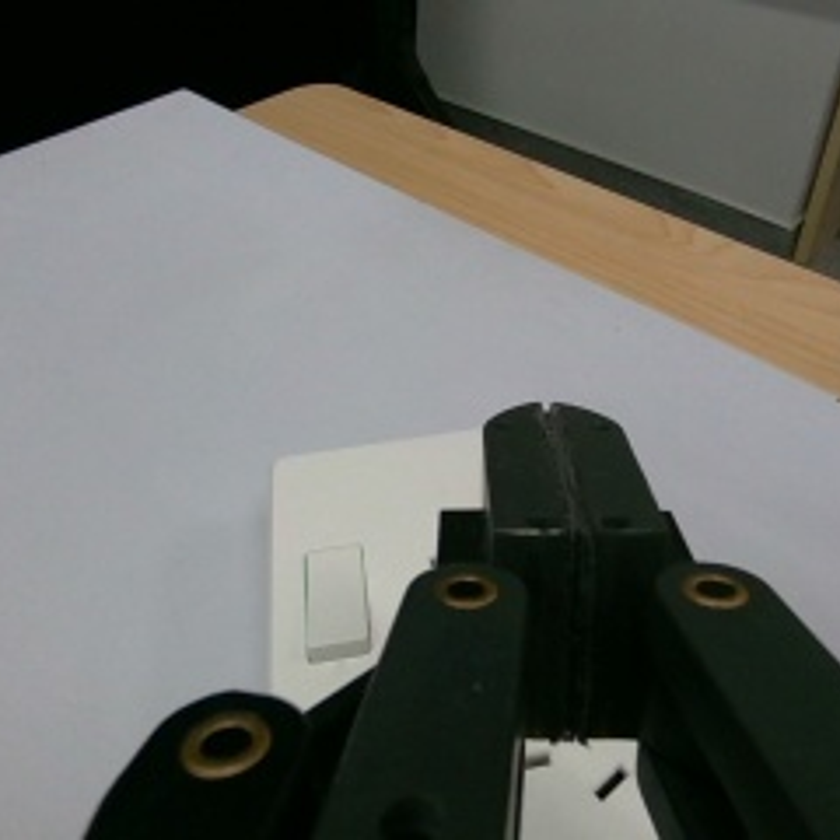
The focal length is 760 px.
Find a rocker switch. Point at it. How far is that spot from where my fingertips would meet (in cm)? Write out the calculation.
Where the fingertips would meet: pixel (541, 478), depth ≈ 11.2 cm
Rocker switch: pixel (334, 600), depth ≈ 17.4 cm
Forward = object depth - fingertip depth = 17.4 - 11.2 = 6.2 cm
Right of the fingertips ≈ -4.2 cm
Down from the fingertips ≈ 3.3 cm
Distance = sqrt(forward^2 + right^2 + down^2) = sqrt(6.2^2 + (-4.2)^2 + 3.3^2) = 8.2 cm
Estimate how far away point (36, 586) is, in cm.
21.0
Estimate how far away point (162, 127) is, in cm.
42.1
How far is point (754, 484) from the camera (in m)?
0.228
